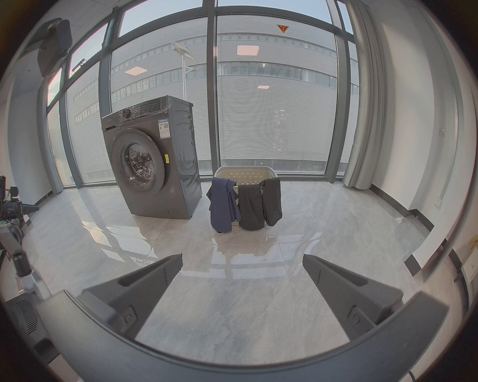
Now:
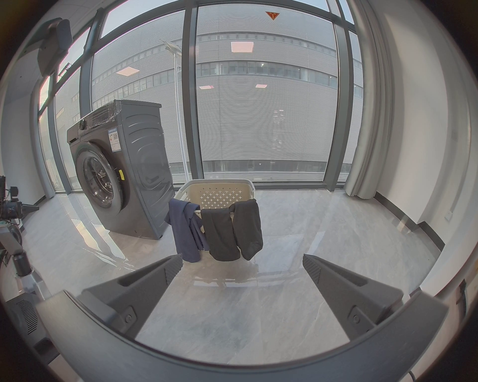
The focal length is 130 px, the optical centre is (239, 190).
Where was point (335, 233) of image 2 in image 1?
[336, 213]
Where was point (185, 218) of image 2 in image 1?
[226, 192]
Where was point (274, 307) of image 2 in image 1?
[295, 262]
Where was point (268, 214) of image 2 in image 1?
hidden
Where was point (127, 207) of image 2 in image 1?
[165, 189]
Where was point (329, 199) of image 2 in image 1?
[330, 189]
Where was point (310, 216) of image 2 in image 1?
[314, 200]
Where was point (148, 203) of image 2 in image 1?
[185, 185]
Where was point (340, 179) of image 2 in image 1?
[339, 173]
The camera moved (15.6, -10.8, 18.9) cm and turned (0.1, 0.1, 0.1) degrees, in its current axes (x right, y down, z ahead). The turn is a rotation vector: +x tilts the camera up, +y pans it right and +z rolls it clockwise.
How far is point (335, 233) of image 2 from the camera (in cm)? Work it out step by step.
In image 1: (336, 213)
Lens distortion: too large to triangulate
Depth ≈ 77.1 cm
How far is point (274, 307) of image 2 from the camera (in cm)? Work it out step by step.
In image 1: (295, 262)
Lens distortion: too large to triangulate
Depth ≈ 43.1 cm
